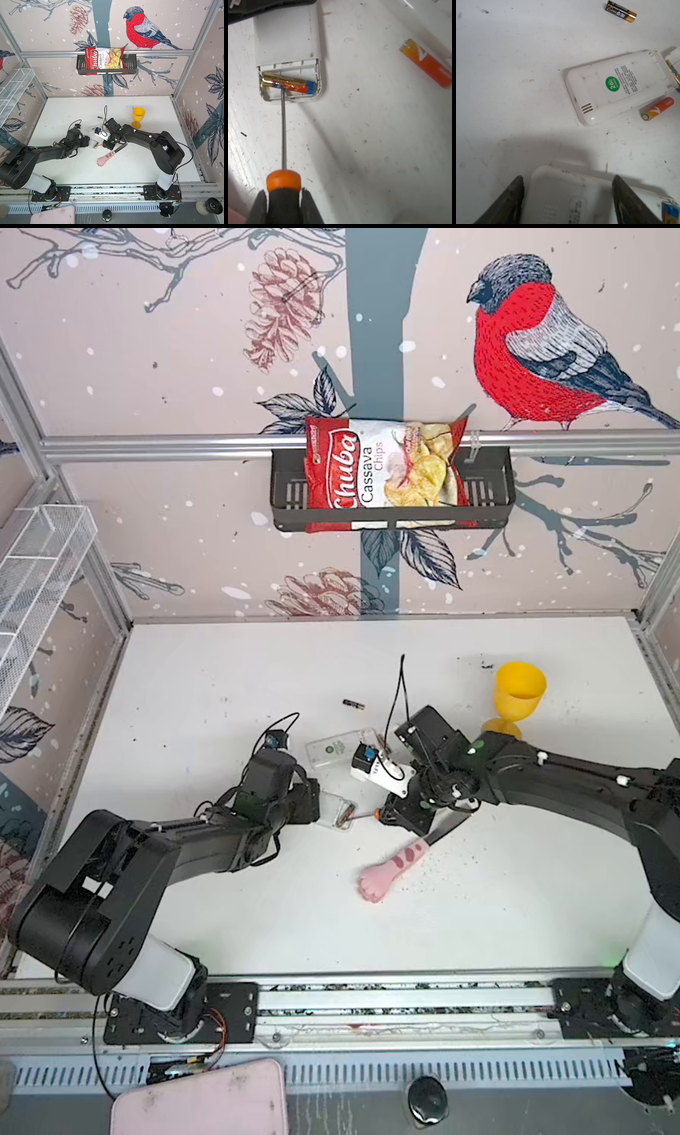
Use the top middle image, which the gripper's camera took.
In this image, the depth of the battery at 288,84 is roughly thirteen centimetres.
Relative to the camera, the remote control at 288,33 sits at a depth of thirteen centimetres.
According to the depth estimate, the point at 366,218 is sixteen centimetres from the camera.
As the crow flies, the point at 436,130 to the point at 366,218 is eight centimetres.
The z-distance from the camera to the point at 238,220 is thirteen centimetres.
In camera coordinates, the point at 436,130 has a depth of sixteen centimetres.
